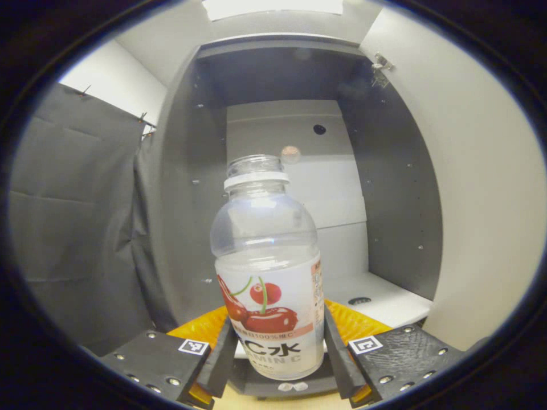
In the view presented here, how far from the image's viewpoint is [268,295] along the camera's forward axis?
3.42 inches

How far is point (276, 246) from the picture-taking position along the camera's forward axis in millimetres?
96

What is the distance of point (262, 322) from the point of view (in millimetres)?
85

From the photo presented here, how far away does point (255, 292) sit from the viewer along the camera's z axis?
8.6cm

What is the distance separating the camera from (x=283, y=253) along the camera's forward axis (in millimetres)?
94

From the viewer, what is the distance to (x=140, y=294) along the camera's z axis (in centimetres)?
53.0

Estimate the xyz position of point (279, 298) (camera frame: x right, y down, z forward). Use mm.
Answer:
(3, 58, 88)

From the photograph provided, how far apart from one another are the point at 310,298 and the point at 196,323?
0.080 m

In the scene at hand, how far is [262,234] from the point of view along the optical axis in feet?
0.317

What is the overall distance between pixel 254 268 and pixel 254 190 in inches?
1.92

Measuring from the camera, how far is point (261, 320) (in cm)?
8.5

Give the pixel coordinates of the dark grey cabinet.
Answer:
(394, 187)

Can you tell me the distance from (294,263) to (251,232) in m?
0.030

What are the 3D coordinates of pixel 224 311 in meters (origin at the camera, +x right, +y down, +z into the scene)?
(-0.037, 0.093, 0.114)

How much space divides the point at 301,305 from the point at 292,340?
3.2 centimetres
